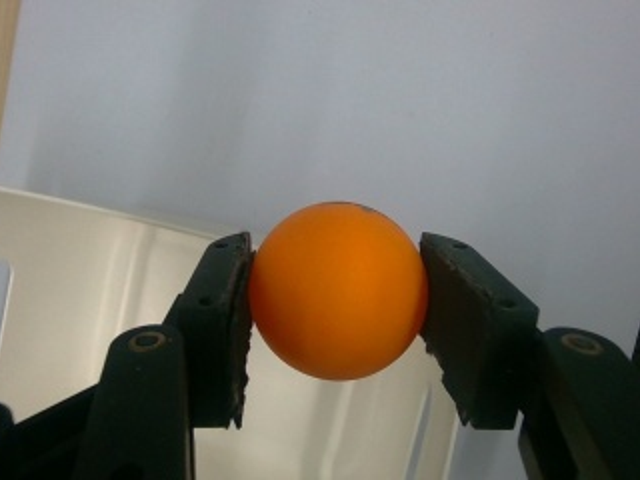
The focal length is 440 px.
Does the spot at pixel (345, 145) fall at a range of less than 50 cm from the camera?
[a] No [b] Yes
[b]
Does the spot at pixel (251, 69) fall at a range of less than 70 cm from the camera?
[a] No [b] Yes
[b]
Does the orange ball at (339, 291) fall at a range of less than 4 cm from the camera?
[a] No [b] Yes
[a]
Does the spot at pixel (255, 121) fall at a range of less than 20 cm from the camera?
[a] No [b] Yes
[a]
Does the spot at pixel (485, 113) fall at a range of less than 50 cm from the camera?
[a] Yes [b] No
[a]
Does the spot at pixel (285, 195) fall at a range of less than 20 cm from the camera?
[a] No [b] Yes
[a]
